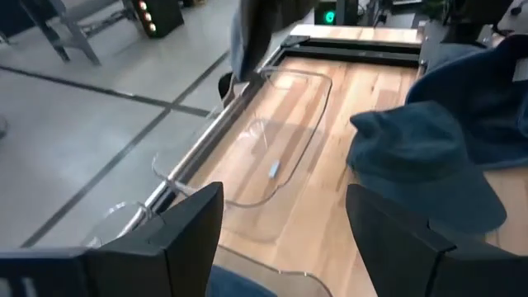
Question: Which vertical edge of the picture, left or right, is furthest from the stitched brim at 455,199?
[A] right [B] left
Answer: [B]

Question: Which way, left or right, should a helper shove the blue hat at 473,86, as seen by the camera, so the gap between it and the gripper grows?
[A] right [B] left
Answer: [A]

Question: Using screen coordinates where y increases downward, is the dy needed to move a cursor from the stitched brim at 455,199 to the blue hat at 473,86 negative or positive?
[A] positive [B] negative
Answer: [B]

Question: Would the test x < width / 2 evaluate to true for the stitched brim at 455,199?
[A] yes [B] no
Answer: [B]

